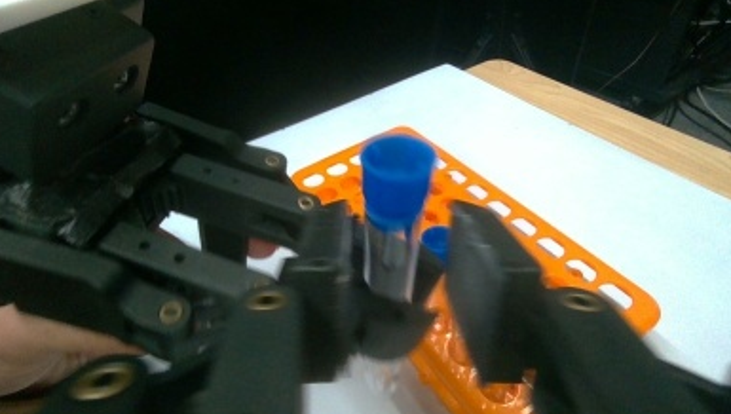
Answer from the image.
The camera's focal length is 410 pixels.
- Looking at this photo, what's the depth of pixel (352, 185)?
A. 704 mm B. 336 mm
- B. 336 mm
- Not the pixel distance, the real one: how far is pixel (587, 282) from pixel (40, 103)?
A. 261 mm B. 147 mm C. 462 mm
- A. 261 mm
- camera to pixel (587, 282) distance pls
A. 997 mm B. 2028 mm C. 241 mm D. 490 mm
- C. 241 mm
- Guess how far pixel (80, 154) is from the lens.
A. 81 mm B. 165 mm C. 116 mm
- C. 116 mm
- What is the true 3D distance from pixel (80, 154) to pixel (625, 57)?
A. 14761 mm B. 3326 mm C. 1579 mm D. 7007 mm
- C. 1579 mm
